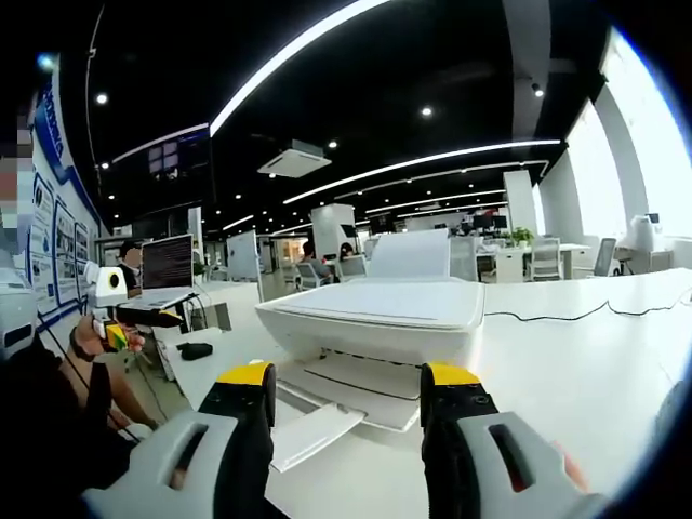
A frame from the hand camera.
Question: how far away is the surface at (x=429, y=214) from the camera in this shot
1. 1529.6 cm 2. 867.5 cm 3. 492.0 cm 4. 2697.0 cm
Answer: 3.

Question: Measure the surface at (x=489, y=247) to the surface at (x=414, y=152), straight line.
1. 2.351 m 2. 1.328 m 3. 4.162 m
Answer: 1.

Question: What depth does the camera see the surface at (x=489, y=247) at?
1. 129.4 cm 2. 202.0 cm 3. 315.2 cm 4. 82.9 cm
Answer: 3.

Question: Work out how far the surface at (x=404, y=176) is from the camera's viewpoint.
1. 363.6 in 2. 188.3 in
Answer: 2.

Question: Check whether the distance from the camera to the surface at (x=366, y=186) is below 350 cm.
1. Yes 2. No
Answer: 2.

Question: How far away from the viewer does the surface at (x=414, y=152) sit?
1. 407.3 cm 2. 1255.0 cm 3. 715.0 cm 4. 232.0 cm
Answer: 1.

